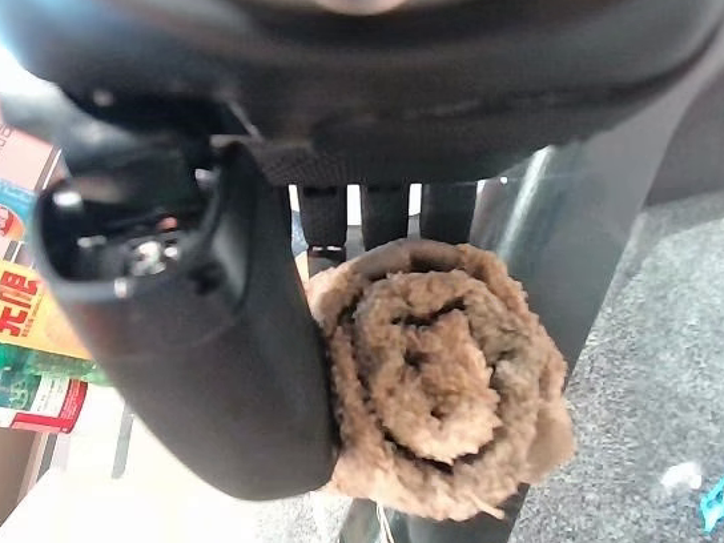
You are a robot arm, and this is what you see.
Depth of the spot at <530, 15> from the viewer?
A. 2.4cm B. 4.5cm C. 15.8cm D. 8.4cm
B.

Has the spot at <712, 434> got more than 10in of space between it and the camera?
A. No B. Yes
A.

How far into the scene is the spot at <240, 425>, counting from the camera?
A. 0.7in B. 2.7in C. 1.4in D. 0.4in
B.

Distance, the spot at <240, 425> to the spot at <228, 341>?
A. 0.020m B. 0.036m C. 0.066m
A.

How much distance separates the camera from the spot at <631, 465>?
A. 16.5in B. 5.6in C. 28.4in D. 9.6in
B.

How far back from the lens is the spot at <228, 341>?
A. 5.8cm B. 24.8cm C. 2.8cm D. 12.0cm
A.

